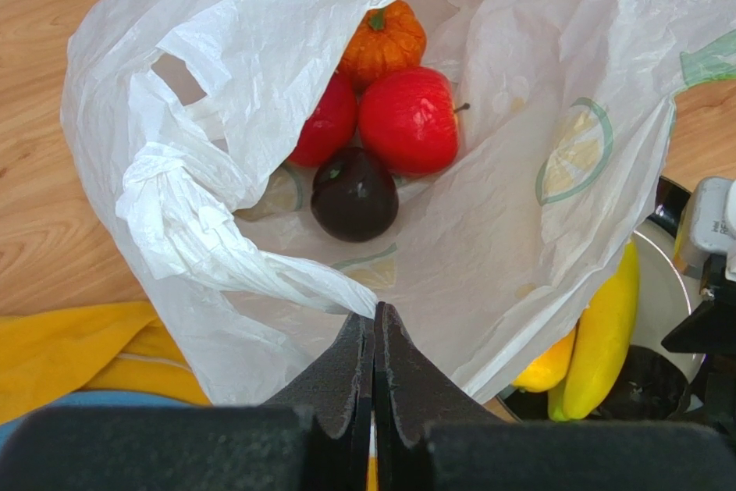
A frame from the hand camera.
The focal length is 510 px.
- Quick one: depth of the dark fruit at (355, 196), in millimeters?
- 343 mm.
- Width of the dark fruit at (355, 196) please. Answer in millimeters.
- 65 mm.
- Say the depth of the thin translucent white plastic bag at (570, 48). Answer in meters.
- 0.312 m.
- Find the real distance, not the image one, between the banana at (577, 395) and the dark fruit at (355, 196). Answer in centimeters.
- 19.0 cm.
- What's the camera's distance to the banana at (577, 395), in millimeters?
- 312 mm.
